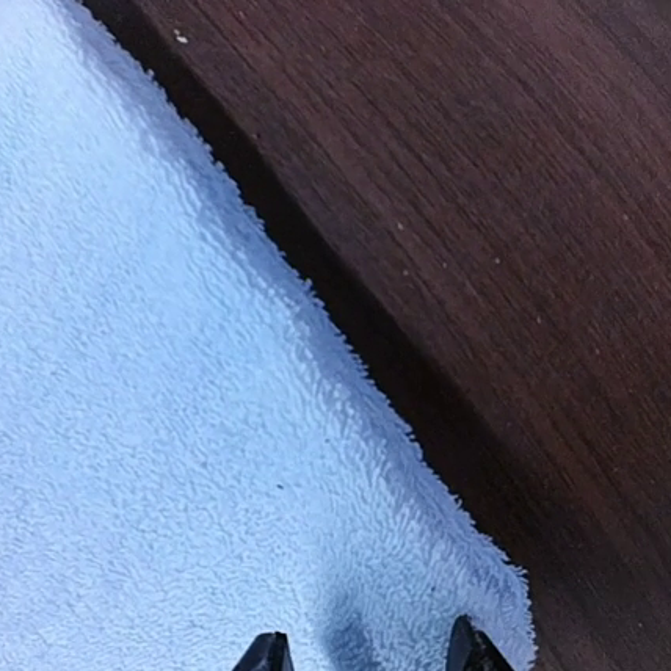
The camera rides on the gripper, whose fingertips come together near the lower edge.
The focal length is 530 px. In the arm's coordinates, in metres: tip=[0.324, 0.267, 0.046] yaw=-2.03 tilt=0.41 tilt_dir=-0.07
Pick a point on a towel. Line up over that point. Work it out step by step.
Towel: pixel (143, 461)
Where the gripper would land: (387, 603)
Gap right in the picture ≈ -0.065 m
Gap up in the picture ≈ 0.032 m
Picture right, in the arm's axes = (cos(yaw), sin(yaw)) = (cos(-2.03), sin(-2.03)) = (-0.443, -0.896)
Picture up, in the arm's axes = (-sin(yaw), cos(yaw)) = (0.896, -0.443)
Move = gap right × picture right + gap up × picture up = -0.065 × (-0.443, -0.896) + 0.032 × (0.896, -0.443) = (0.057, 0.044) m
Target = tip + move = (0.324, 0.267) + (0.057, 0.044) = (0.381, 0.311) m
Distance to move = √(0.057² + 0.044²) = 0.072 m
Already lined up (within 0.02 m)? 0.072 ≥ 0.02, so no
